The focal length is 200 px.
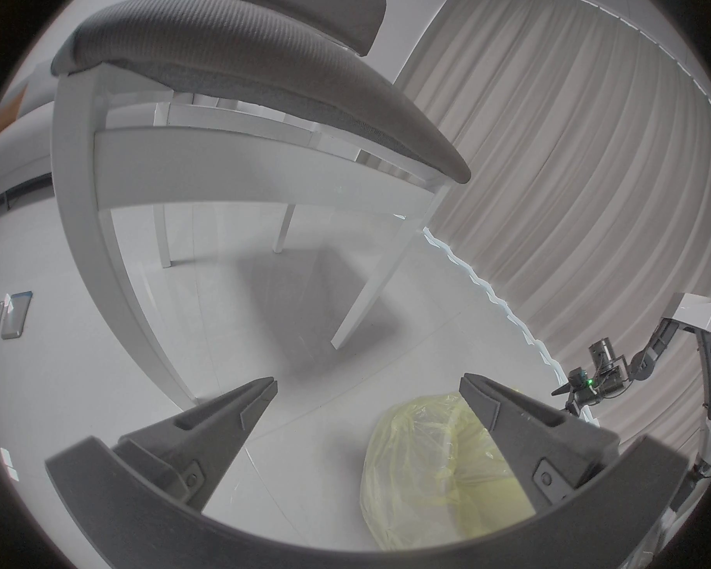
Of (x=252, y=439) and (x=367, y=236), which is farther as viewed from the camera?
(x=367, y=236)

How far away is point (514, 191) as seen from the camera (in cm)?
100.7

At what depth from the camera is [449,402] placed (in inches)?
7.78

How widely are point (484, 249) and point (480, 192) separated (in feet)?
1.325

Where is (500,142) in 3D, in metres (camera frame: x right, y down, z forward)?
(0.969, -0.953, 0.972)

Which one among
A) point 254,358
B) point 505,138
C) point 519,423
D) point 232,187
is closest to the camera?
point 519,423

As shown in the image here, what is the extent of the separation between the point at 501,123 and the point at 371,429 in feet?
5.986

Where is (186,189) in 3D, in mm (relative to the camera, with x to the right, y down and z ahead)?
(-89, -49, 80)

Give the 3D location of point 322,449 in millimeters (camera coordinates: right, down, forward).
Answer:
(-62, 298, 300)

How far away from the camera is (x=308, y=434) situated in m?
0.312

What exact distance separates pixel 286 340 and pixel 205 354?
0.574 feet

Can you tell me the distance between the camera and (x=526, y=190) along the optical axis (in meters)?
0.972

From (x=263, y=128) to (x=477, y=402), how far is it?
554mm

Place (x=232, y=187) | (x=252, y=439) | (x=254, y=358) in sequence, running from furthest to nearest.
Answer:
(x=254, y=358)
(x=252, y=439)
(x=232, y=187)

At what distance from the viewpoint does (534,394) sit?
650 mm

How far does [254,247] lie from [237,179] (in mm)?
574

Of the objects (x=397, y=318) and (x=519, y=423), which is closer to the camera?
(x=519, y=423)

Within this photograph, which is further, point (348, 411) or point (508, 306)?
point (508, 306)

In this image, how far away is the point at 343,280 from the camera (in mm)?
674

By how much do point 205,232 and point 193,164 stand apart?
63.7 centimetres

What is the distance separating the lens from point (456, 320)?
793 mm

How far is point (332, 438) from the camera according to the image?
1.056ft

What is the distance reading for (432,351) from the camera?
23.63 inches
